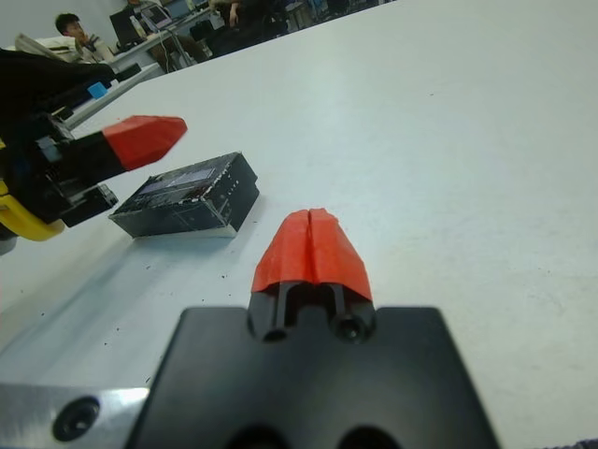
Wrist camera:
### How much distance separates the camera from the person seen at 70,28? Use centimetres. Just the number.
174

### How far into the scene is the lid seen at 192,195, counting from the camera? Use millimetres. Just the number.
186

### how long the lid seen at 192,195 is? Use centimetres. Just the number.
12

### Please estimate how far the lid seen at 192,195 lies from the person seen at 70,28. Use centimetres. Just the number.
254

